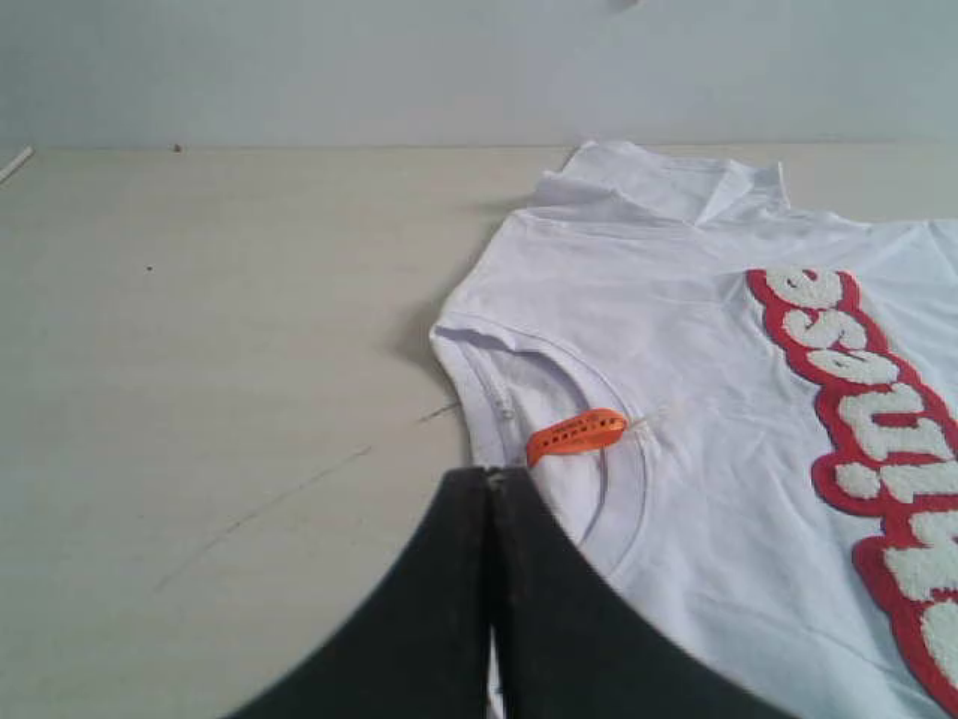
Operator: The ribbed collar near <629, 502> closer than 10 cm to the fingertips? Return a boolean.
Robot: false
